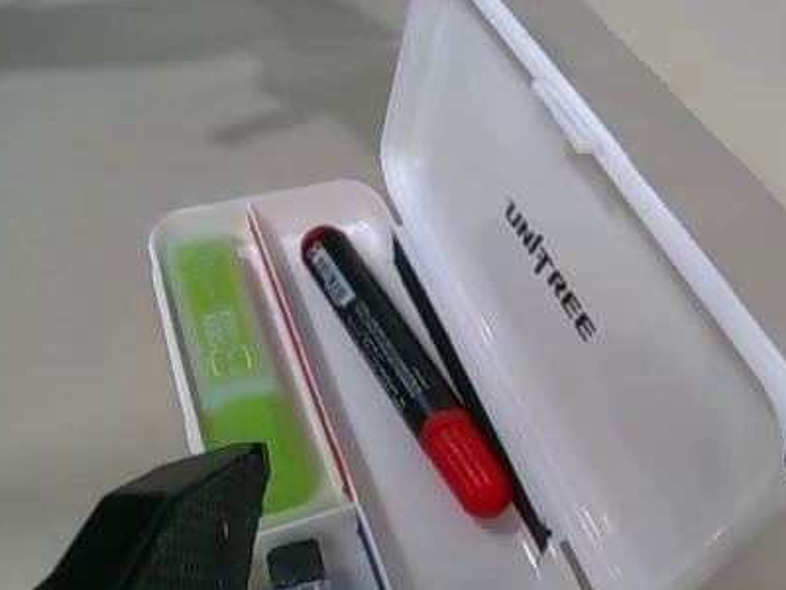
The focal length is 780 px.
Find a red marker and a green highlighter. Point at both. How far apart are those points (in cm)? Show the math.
Red marker: pixel (423, 396), depth: about 24.3 cm
Green highlighter: pixel (242, 402), depth: about 23.8 cm
Gap in the image plane: about 5.6 cm
Depth gap = 24.3 - 23.8 = 0.5 cm
Straight-line distance = sqrt(gap in the image plane^2 + depth gap^2) = sqrt(5.6^2 + 0.5^2) = 5.6 cm
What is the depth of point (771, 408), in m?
0.150
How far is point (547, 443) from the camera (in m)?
0.232
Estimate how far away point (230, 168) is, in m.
0.329
